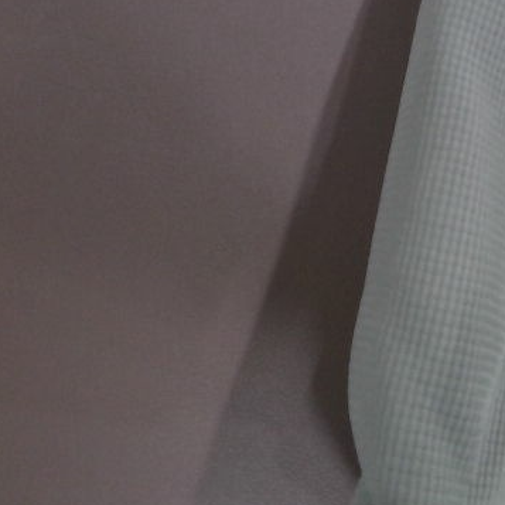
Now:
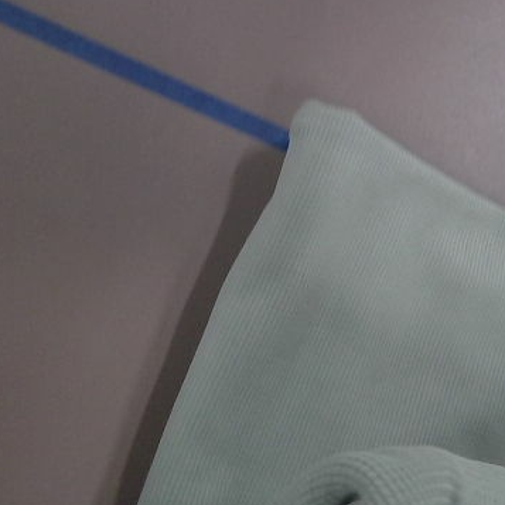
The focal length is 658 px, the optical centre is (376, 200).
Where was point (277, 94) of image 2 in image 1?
out of view
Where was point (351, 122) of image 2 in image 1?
out of view
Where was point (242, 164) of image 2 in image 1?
out of view
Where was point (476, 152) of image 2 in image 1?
out of view
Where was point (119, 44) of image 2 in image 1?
out of view
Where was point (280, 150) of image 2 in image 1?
out of view
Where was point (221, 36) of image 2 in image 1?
out of view
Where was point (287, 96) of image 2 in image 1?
out of view
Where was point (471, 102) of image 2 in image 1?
out of view
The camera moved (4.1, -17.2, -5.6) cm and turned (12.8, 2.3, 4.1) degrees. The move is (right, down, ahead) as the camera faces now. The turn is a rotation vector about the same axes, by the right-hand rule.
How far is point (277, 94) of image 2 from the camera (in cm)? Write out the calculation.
Same point in image 1: out of view, so can't triangulate
Estimated depth ≈ 29.4 cm
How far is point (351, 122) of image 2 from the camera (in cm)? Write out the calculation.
Same point in image 1: out of view, so can't triangulate
Estimated depth ≈ 29.9 cm
